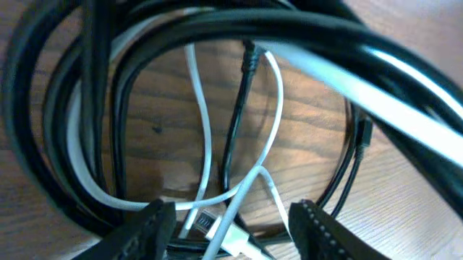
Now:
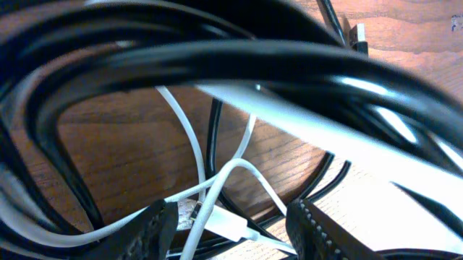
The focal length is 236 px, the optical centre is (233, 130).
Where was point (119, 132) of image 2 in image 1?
[144, 166]
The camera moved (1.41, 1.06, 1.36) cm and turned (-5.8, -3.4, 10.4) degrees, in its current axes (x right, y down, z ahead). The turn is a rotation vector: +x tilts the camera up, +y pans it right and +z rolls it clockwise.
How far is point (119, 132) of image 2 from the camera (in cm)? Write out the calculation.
Same point in image 1: (144, 166)
Lens distortion: small
With the camera's turn undone = (144, 166) rotated by (5.8, 3.4, -10.4) degrees = (166, 155)
Disparity in x = 166 - 119 = 47 px
Pixels from centre = 166 - 233 = -67 px
Depth = (focal length × move right - pixels from centre × move ahead) / disparity = (236 × 1.41 - (-67) × 1.36) / 47 = (332.76 - (-91.12)) / 47 = 423.88 / 47 = 9.0 cm
